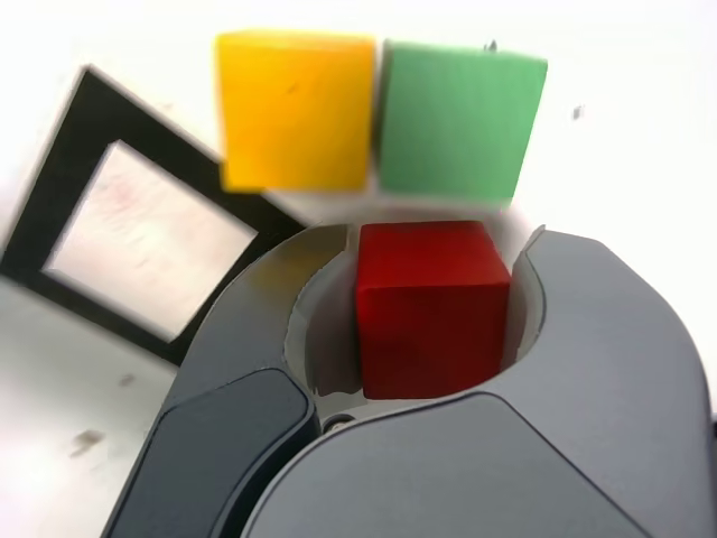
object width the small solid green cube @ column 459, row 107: 4.2 centimetres
